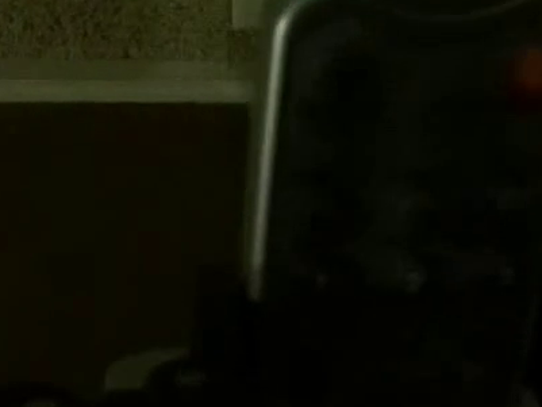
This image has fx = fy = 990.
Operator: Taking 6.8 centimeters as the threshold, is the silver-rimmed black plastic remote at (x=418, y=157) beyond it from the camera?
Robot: yes
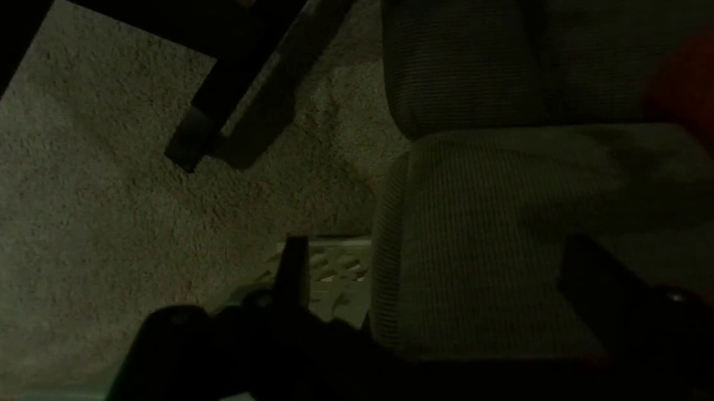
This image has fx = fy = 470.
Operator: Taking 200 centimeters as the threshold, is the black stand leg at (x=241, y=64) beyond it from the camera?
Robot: no
